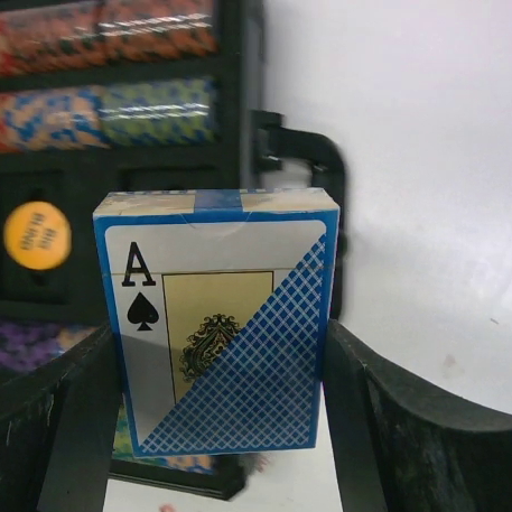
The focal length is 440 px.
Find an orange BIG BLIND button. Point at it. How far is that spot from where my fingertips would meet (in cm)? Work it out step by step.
Where the fingertips would meet: pixel (224, 329), depth ≈ 14.9 cm
Orange BIG BLIND button: pixel (36, 230), depth ≈ 31.7 cm
Forward = object depth - fingertip depth = 31.7 - 14.9 = 16.8 cm
Right of the fingertips ≈ -14.4 cm
Down from the fingertips ≈ -4.9 cm
Distance = √(forward² + right² + down²) = √(16.8² + (-14.4)² + (-4.9)²) = 22.7 cm
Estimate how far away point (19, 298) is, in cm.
32.2
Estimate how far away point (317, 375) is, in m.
0.140
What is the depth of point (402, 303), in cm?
29.4
